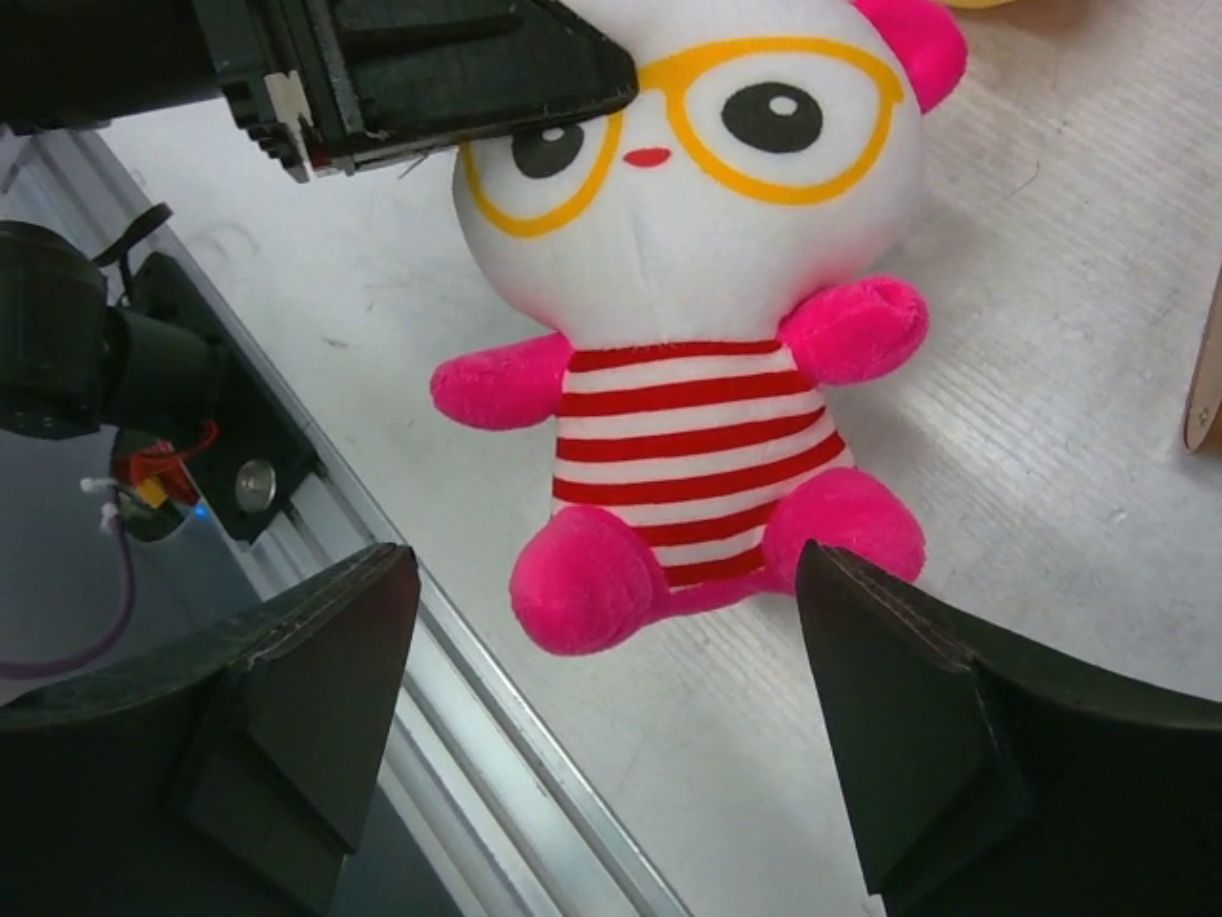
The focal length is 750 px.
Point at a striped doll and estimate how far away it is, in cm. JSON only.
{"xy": [690, 234], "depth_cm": 18.6}
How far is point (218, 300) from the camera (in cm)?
45.0
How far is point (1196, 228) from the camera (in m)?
0.254
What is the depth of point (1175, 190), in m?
0.258
